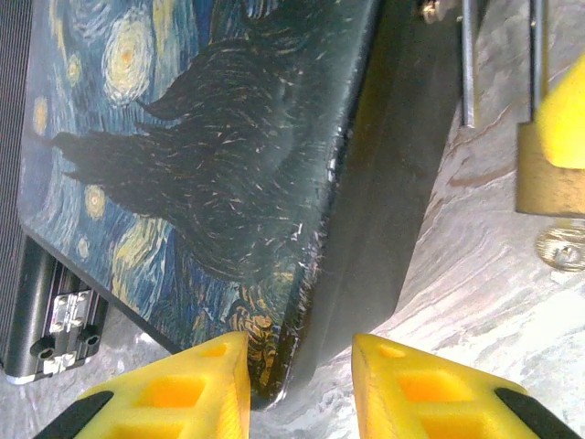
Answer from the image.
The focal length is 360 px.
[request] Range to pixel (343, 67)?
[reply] Around 7 centimeters
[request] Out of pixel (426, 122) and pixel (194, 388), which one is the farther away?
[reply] Pixel (426, 122)
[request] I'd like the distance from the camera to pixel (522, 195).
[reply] Around 13 centimeters
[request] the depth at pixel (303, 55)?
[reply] Around 8 centimeters
